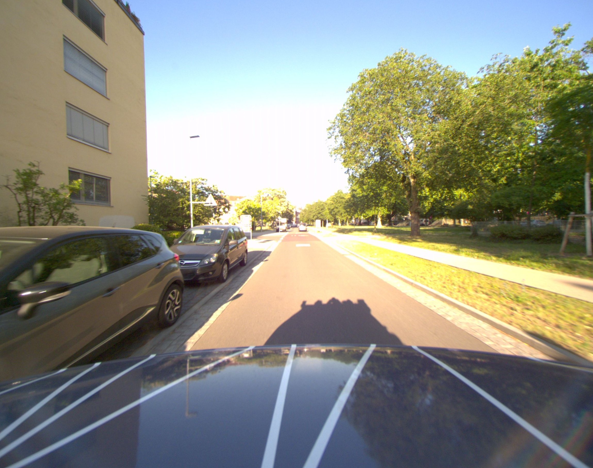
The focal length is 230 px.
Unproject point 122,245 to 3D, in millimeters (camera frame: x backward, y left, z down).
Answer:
(-3091, 2316, 147)

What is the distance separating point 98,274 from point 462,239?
19.0 m

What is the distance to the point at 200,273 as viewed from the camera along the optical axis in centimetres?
578

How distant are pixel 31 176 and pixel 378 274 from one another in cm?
1173

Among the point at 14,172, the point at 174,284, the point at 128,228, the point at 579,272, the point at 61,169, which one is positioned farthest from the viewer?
the point at 128,228

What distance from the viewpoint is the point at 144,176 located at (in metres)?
14.4

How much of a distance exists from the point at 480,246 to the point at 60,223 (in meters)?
18.0

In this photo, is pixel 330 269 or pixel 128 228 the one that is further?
pixel 128 228

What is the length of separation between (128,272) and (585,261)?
11.9 meters

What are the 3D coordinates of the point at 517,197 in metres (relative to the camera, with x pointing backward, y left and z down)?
(-23.29, -21.75, -3.62)

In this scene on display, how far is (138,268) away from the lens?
123 inches

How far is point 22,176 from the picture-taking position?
24.7 ft

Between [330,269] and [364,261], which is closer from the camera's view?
[330,269]

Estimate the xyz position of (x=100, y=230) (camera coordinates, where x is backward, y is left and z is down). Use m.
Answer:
(-11.26, 9.49, -0.16)

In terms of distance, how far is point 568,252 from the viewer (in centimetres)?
868

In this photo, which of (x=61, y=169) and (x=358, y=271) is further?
(x=61, y=169)

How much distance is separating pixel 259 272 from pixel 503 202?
1072 inches

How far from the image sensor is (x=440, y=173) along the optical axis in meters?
12.8

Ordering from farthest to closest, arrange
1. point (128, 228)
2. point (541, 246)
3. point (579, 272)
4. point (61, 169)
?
point (128, 228), point (541, 246), point (61, 169), point (579, 272)

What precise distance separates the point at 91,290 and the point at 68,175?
10.9 metres

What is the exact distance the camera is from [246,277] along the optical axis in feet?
25.8

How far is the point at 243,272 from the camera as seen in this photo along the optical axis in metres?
8.61

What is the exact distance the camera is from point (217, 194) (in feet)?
127
